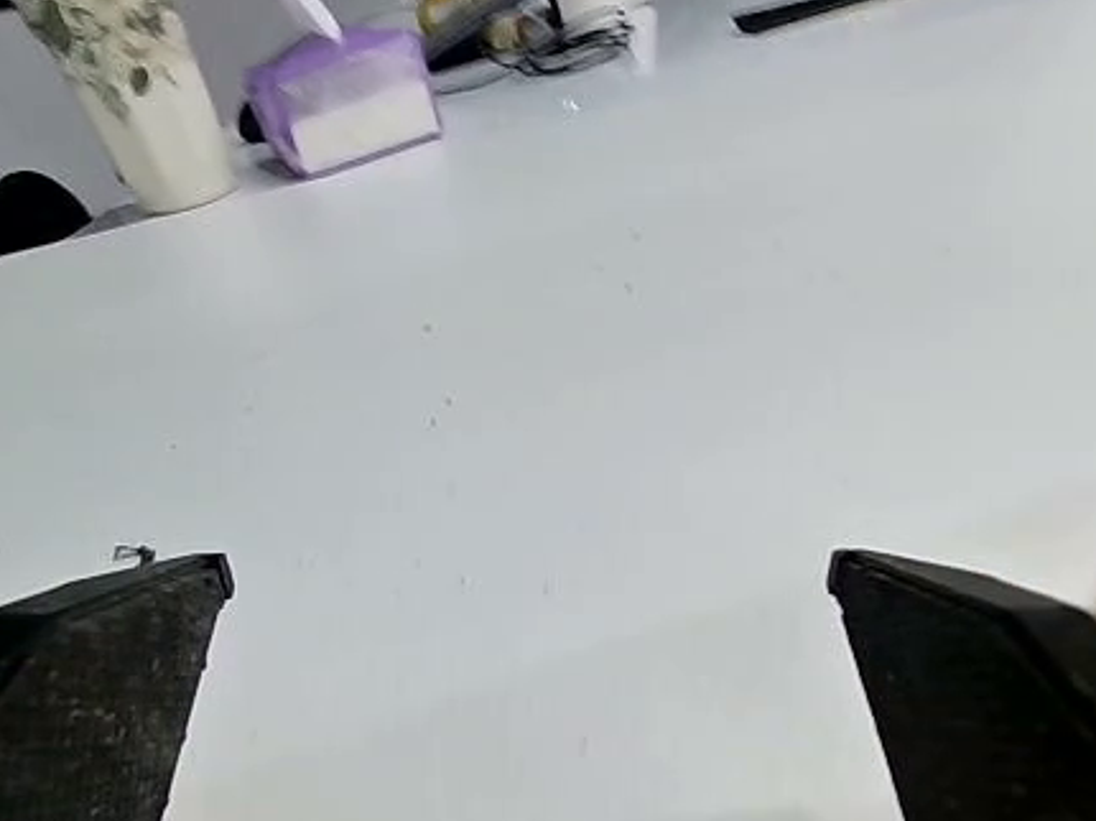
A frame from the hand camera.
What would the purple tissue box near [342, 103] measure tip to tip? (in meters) Best guess, 0.101 m.
